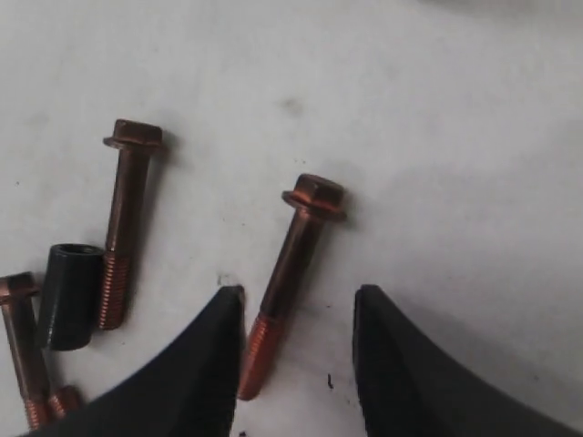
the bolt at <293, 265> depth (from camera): 5.1 inches
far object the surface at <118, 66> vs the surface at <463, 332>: The surface at <118, 66>
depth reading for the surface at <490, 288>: 4.9 inches
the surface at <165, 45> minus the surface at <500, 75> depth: 1.2 inches
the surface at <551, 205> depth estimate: 4.7 inches
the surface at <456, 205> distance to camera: 5.0 inches
